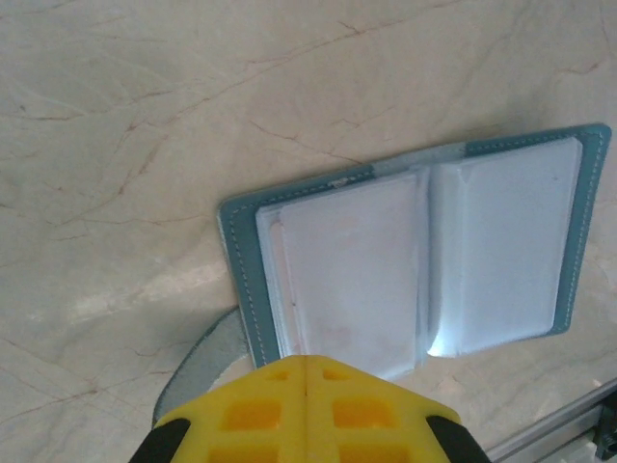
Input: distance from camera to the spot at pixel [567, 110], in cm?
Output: 17.4
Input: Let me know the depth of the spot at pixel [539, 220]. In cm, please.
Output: 15.8
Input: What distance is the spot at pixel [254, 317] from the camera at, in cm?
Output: 13.8
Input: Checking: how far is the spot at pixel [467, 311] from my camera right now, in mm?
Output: 168
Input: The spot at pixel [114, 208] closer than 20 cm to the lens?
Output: yes
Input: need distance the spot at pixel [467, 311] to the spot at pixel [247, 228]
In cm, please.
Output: 10.7
